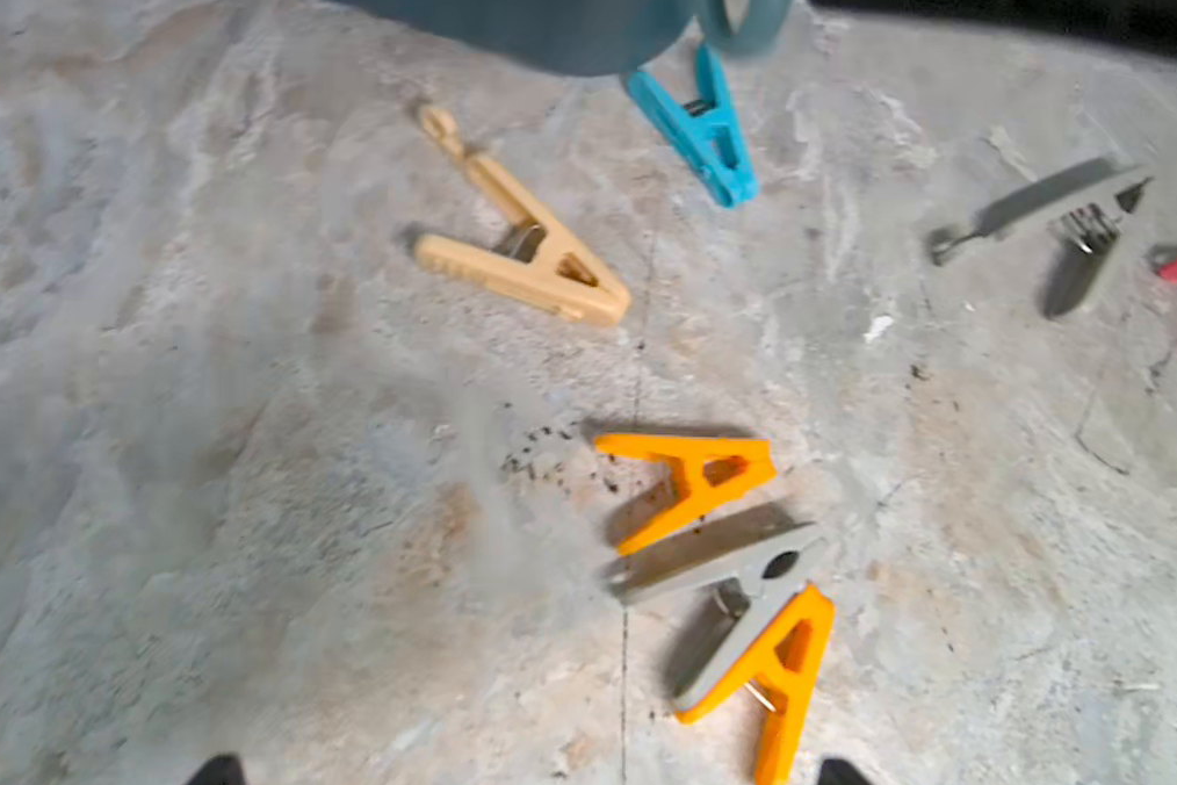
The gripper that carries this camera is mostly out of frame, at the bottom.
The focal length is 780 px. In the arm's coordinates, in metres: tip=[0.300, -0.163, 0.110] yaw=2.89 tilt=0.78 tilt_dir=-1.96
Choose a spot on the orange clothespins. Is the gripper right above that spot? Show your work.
Orange clothespins: at (697, 481)
Where the gripper would land: (476, 683)
Offset right in the image ≈ 0.055 m
Offset up in the image ≈ 0.045 m
Image right, in the arm's axes = (cos(yaw), sin(yaw)) = (cos(2.89), sin(2.89)) = (-0.969, 0.249)
Image up, in the arm's axes = (-sin(yaw), cos(yaw)) = (-0.249, -0.969)
Move = offset right × image right + offset up × image up = 0.055 × (-0.969, 0.249) + 0.045 × (-0.249, -0.969) = (-0.065, -0.030) m
Target = tip + move = (0.300, -0.163) + (-0.065, -0.030) = (0.235, -0.193) m
Distance to move = √((-0.065)² + (-0.030)²) = 0.072 m
Lined up (within 0.02 m)? 0.072 ≥ 0.02, so no
